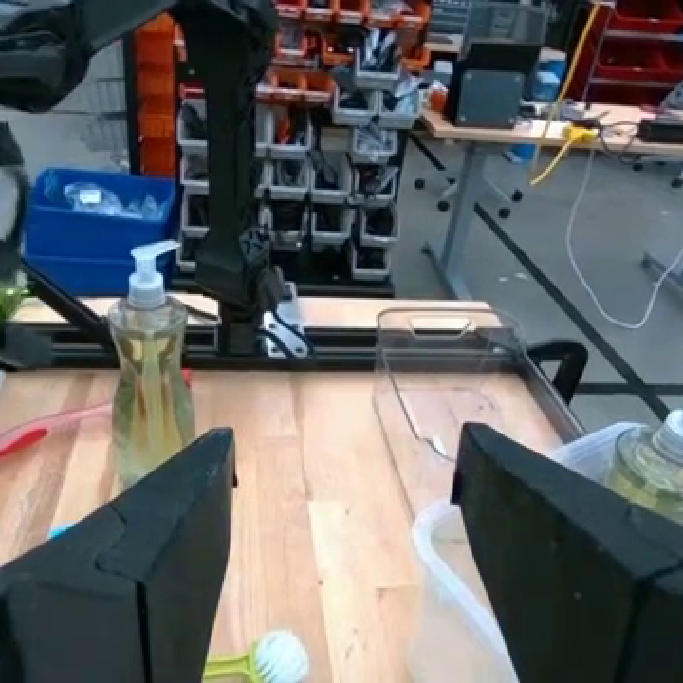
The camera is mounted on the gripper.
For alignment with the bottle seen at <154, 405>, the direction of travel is left.
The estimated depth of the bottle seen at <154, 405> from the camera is 21 in.
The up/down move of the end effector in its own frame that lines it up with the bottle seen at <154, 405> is 7 in down.
